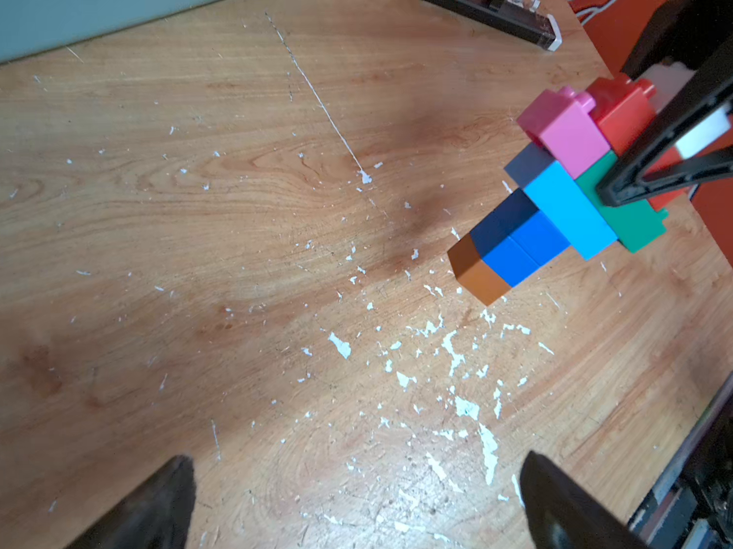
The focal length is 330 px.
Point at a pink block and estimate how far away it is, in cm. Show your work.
Position in the image: (555, 121)
Opposite edges: (539, 95), (601, 157)
Size in the image = √((601 - 539)² + (157 - 95)²) = 88 px
Real size ≈ 4.1 cm
Distance from the camera = focal length · real size / size in the image = 330 · 4.1 / 88 = 15.4 cm
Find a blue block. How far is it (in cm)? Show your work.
Position in the image: (539, 174)
Opposite edges: (520, 152), (603, 249)
Size in the image = √((603 - 520)² + (249 - 152)²) = 128 px
Real size ≈ 6.7 cm
Distance from the camera = focal length · real size / size in the image = 330 · 6.7 / 128 = 17.3 cm
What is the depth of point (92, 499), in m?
0.165
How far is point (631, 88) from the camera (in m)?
0.147
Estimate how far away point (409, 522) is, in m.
0.217
